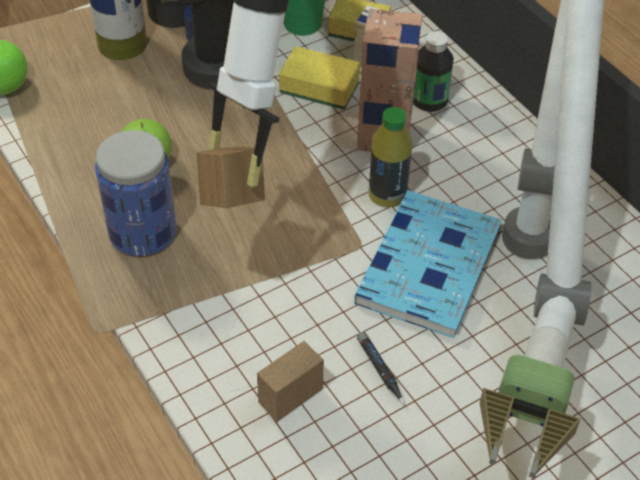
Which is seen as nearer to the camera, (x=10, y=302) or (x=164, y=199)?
(x=164, y=199)

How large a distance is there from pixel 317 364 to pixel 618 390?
1.190ft

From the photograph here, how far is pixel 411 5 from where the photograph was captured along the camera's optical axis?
1791 mm

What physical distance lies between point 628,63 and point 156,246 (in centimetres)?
201.9

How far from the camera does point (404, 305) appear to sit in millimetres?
1379

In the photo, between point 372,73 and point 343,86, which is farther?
point 343,86

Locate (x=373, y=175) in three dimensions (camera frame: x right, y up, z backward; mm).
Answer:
(71, 85, -1478)

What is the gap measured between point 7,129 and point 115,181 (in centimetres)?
33.4

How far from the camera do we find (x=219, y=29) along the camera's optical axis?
5.230ft

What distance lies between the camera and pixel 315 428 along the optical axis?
1286 millimetres

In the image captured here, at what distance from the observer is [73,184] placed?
152.6cm

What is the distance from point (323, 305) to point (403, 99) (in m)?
0.304

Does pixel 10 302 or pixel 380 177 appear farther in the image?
pixel 10 302

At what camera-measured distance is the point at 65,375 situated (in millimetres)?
2396

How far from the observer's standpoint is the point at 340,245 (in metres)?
1.463

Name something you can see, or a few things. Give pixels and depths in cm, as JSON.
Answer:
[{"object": "jar", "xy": [136, 192], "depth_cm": 135.0}, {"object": "box", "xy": [387, 69], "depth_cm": 145.7}]

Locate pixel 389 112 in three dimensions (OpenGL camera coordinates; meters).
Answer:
(0.088, 0.162, -1.418)

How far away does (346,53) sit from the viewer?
1.713 metres
